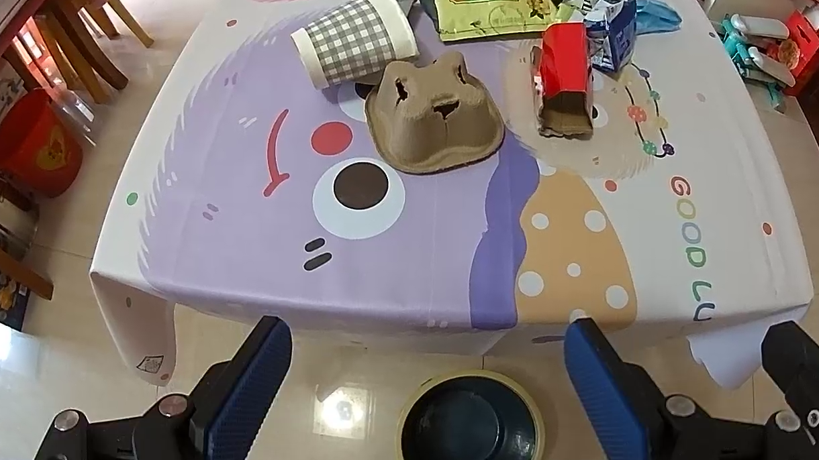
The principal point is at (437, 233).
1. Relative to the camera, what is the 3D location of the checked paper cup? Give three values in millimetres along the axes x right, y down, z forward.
(-61, -129, 308)
